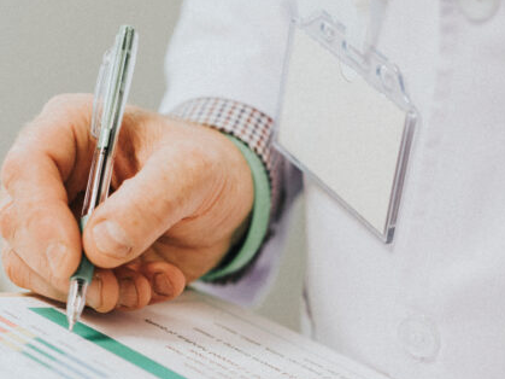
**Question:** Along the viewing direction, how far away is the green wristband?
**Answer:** ~605 millimetres.

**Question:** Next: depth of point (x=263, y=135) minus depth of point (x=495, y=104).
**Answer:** ~128 millimetres.

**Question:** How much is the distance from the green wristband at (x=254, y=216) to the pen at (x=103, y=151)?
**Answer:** ~108 millimetres.

